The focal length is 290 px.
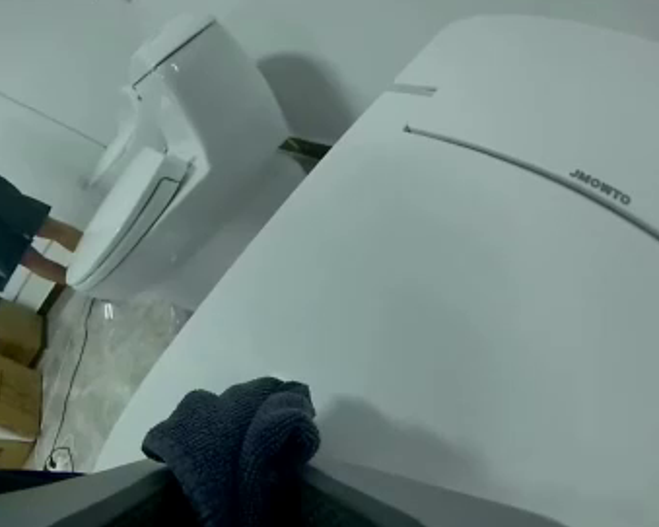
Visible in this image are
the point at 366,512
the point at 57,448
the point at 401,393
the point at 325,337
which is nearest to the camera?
the point at 366,512

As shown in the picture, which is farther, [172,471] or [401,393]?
[401,393]

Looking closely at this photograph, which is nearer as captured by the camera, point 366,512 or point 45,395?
point 366,512

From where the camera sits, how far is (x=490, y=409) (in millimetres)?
117

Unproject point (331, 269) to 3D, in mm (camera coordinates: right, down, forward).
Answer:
(1, 4, 191)

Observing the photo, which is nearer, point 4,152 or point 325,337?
point 325,337

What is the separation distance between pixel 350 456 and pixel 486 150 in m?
0.19

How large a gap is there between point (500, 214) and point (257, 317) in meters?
0.16

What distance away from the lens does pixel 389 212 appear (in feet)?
0.64

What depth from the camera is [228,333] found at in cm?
20.2

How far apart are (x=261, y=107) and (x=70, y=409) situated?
1.66 metres

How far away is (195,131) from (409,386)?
24.20 inches

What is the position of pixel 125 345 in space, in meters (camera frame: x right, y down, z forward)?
(-0.906, 0.358, 1.069)

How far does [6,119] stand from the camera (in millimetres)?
1170

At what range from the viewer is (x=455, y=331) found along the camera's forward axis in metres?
0.14

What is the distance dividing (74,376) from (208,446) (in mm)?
1802

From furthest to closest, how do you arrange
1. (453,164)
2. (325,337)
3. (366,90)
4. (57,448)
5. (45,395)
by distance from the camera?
(45,395), (57,448), (366,90), (453,164), (325,337)

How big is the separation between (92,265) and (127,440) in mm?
537

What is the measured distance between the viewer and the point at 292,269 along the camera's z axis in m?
0.21

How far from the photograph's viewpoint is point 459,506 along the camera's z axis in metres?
0.06

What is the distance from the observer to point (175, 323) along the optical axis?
99.5cm

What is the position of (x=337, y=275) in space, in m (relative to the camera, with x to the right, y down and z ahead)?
(0.005, 0.007, 0.187)

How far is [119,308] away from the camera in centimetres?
123.4
